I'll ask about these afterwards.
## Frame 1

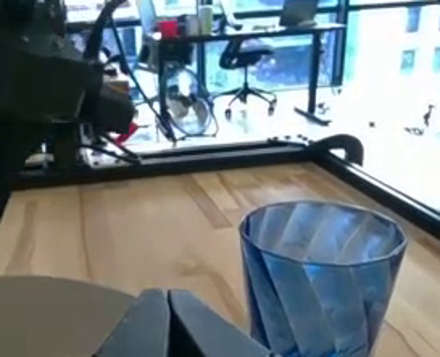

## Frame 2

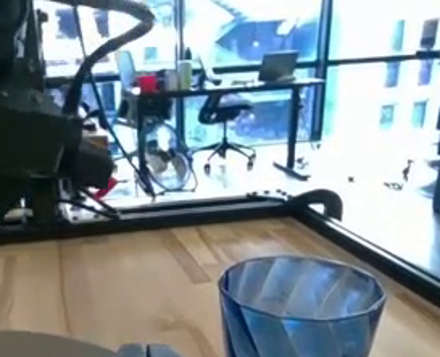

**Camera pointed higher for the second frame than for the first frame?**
Yes.

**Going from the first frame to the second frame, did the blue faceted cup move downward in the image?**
Yes.

